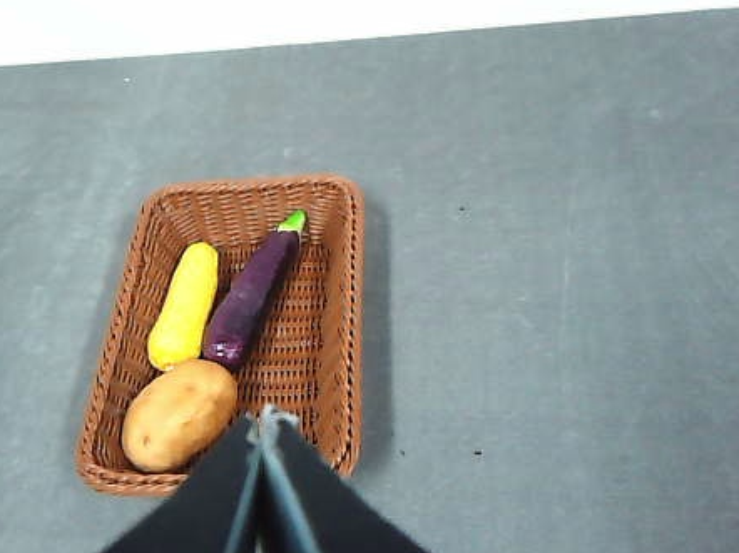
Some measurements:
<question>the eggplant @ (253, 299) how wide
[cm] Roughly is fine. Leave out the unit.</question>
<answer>4</answer>
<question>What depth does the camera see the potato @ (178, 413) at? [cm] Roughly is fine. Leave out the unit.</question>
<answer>52</answer>
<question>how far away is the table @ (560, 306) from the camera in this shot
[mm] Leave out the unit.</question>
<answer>606</answer>
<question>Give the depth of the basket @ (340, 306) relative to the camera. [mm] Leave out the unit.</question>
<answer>570</answer>
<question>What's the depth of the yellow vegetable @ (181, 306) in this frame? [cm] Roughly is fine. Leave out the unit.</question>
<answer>59</answer>
